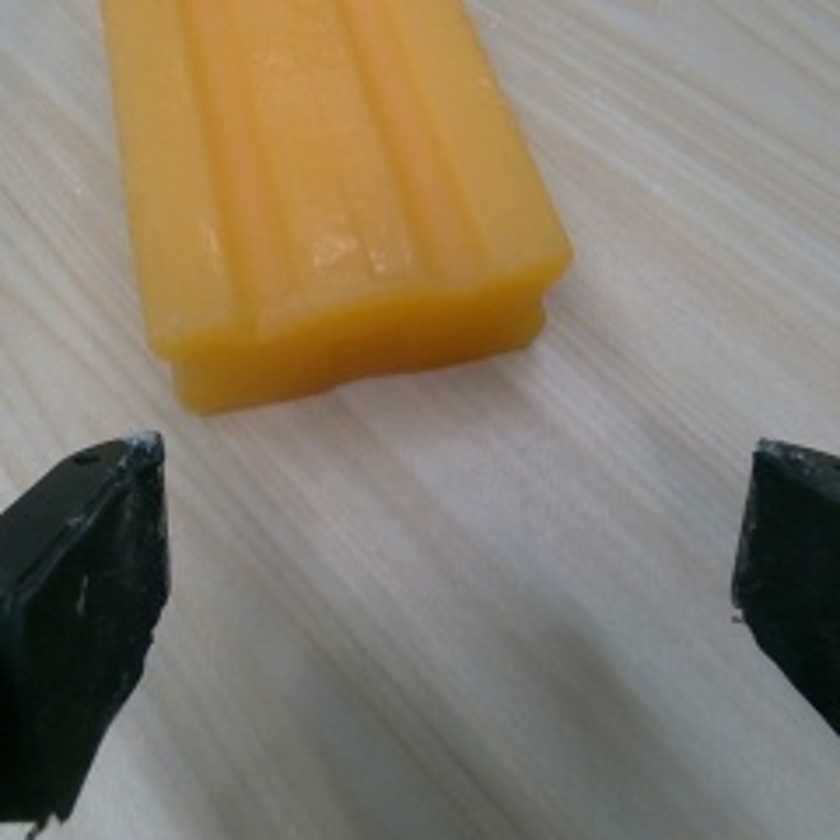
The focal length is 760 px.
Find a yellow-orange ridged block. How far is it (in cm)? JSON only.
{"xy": [348, 243], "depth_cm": 12.6}
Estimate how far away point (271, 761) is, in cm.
12.2
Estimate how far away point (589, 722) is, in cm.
12.5
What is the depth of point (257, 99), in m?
0.138
